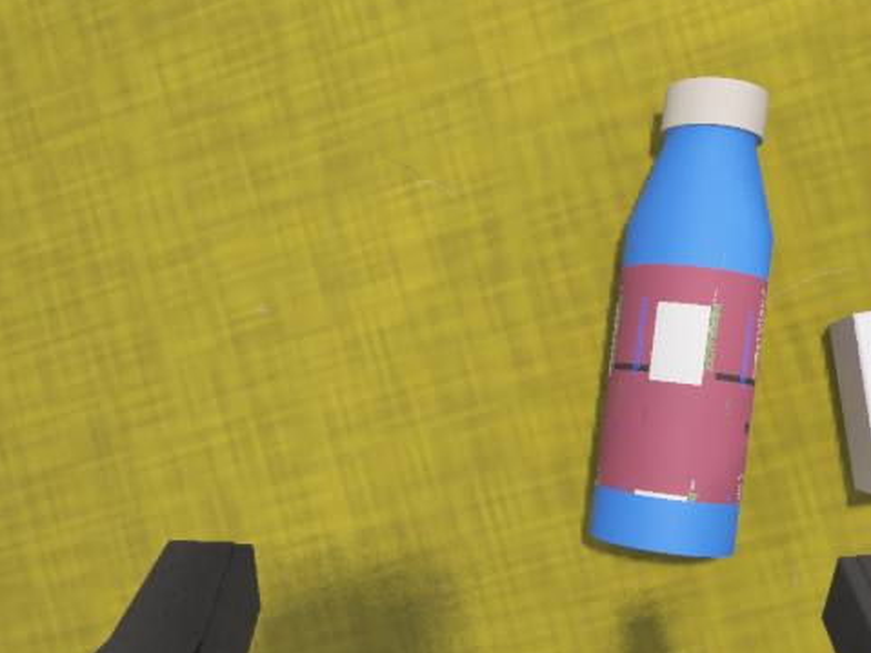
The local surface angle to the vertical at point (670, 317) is 73 deg.
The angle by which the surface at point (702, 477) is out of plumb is 67 deg.
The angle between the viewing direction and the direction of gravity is 12 deg.
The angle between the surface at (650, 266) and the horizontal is 39 deg.
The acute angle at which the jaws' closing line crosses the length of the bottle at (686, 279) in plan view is 84 deg.
